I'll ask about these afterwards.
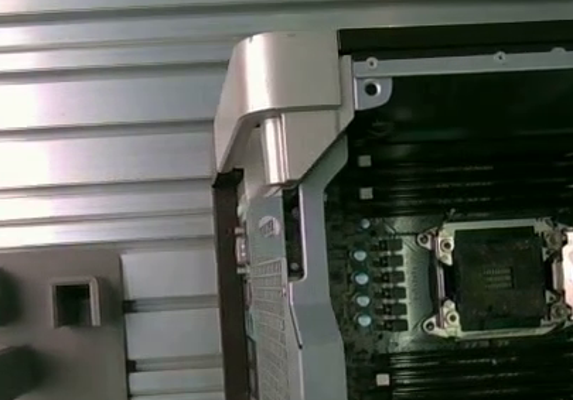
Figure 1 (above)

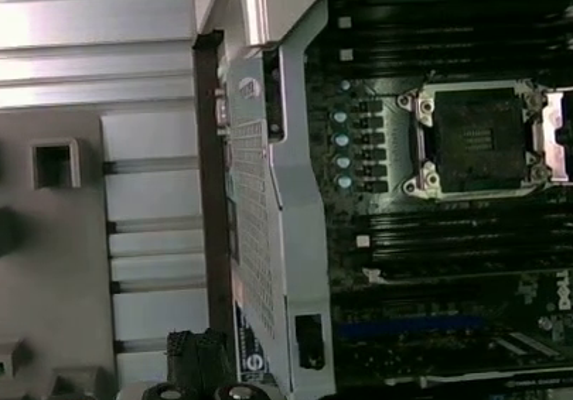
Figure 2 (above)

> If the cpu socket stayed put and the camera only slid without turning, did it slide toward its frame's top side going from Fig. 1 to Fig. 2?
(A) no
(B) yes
(A)
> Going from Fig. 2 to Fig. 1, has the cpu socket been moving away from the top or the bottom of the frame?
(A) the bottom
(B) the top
(B)
